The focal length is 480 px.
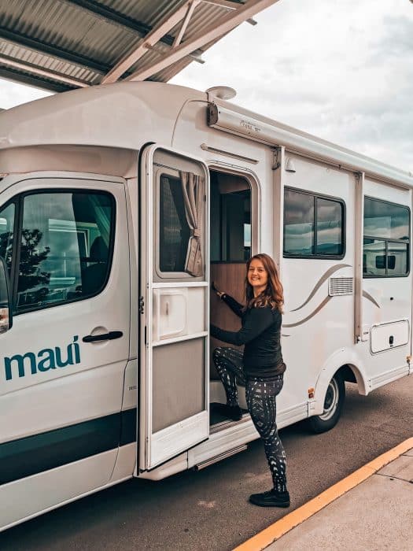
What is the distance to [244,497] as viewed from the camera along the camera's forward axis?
11.7 feet

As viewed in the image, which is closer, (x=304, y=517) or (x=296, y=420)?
(x=304, y=517)

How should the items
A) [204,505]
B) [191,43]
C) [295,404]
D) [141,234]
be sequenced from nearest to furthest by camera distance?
[141,234], [204,505], [295,404], [191,43]

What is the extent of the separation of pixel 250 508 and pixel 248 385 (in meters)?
0.89

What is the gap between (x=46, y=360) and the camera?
268cm

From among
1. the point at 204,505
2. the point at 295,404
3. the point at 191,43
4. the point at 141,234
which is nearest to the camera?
the point at 141,234

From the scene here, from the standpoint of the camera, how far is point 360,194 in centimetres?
490

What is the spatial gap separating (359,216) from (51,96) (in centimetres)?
323

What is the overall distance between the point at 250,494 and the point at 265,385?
0.95 m

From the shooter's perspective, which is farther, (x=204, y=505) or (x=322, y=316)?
(x=322, y=316)

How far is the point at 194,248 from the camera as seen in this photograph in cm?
326

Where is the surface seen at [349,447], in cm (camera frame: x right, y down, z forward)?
(137, 164, 455)

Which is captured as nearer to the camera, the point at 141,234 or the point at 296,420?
the point at 141,234

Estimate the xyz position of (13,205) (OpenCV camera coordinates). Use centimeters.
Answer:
(-106, -39, 262)

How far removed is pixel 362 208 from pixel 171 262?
2.63m

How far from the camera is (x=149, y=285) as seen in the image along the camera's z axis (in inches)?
111

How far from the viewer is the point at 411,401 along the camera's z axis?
6094 mm

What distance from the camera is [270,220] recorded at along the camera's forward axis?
3.98 m

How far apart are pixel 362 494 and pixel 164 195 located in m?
2.51

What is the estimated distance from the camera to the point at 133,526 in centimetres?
320

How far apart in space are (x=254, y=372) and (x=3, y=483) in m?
1.67

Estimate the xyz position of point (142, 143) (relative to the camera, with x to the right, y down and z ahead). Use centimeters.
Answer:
(-41, -85, 308)

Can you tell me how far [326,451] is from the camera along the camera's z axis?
14.6 feet
